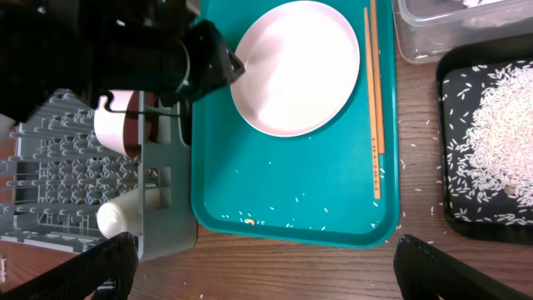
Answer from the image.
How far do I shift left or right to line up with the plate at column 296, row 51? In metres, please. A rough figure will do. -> right by 0.04
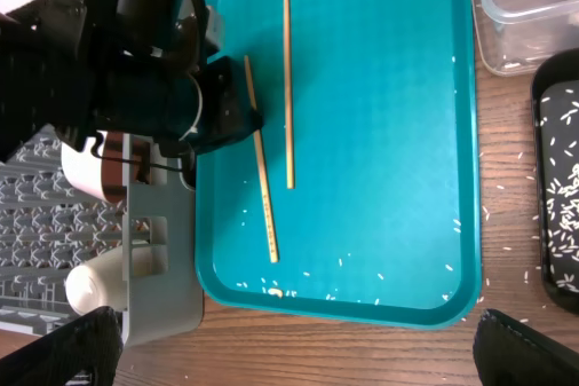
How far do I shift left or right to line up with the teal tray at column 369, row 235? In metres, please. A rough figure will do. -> right by 0.07
